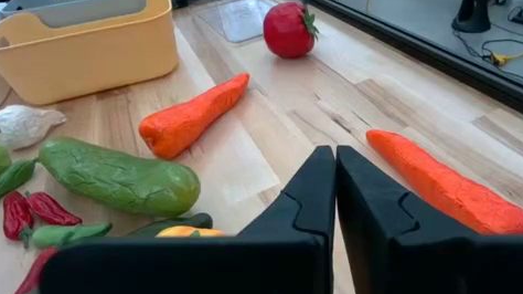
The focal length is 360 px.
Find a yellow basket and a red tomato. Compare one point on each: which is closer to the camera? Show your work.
Yellow basket: pixel (59, 64), depth ~ 39.0 cm
Red tomato: pixel (289, 28), depth ~ 43.1 cm
Compare the depths: 39.0 < 43.1
Closer: yellow basket
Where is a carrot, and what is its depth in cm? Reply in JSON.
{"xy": [171, 128], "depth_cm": 30.1}
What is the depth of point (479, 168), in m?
0.28
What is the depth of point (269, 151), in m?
0.32
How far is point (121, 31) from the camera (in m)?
0.39
